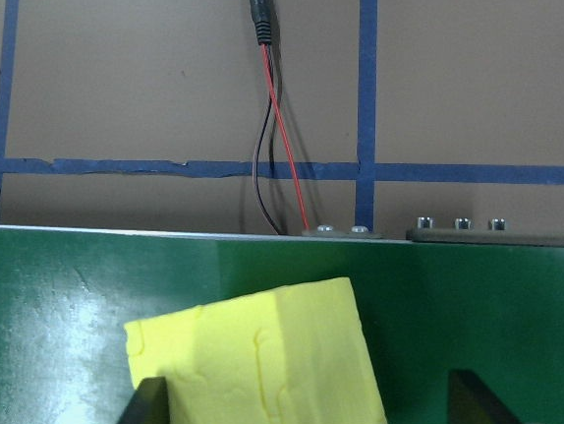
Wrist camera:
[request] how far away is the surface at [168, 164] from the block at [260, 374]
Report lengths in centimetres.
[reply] 17.6 centimeters
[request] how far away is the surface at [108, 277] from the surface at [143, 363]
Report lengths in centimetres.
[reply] 7.0 centimeters
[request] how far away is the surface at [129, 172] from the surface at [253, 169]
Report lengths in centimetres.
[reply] 7.9 centimeters
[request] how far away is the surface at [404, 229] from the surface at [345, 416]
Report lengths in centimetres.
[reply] 13.6 centimeters
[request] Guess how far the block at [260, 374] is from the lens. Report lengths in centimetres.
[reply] 13.2 centimeters
